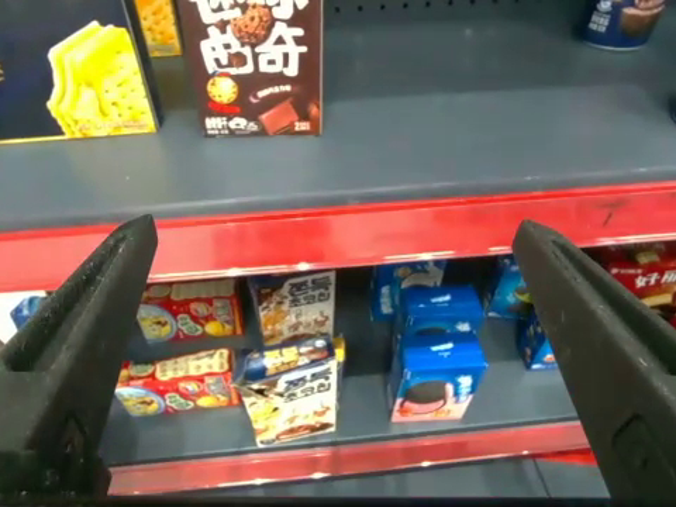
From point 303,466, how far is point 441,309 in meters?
0.260

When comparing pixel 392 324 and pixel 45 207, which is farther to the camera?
pixel 392 324

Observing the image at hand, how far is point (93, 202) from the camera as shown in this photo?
0.928 ft

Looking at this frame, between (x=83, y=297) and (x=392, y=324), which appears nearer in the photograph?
(x=83, y=297)

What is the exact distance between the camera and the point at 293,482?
0.585m

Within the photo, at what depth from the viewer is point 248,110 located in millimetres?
321

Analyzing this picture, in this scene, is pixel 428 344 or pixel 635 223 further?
pixel 428 344

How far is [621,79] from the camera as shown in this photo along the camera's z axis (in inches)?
16.84

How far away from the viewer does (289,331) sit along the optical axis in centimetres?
61.9

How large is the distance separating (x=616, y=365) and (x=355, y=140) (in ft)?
0.903

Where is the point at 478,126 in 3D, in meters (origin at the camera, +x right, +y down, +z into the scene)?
(0.104, -0.095, 0.364)

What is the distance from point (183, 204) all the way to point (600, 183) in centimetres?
27.3

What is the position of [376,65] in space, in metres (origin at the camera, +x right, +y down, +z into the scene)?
(0.035, -0.170, 0.433)

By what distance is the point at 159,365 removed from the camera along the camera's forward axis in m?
0.545

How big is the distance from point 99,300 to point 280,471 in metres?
0.554

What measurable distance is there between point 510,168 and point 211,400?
44.4 cm

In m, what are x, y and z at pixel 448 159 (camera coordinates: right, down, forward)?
(0.075, -0.064, 0.329)

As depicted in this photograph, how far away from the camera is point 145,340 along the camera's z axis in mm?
637

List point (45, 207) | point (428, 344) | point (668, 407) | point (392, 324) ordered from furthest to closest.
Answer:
1. point (392, 324)
2. point (428, 344)
3. point (45, 207)
4. point (668, 407)

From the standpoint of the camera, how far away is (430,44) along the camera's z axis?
1.537 ft

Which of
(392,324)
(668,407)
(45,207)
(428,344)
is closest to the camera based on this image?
(668,407)

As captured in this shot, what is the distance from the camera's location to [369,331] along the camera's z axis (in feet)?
2.232

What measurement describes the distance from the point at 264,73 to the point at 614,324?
26.8 cm
